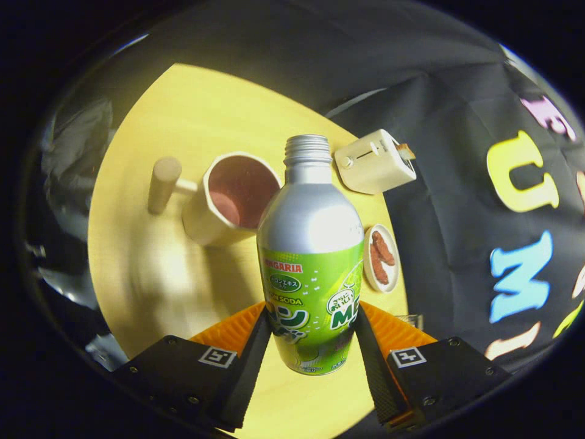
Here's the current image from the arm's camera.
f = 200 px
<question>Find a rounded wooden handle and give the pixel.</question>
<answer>(163,183)</answer>
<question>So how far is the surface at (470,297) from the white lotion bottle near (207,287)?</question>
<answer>not in the image</answer>
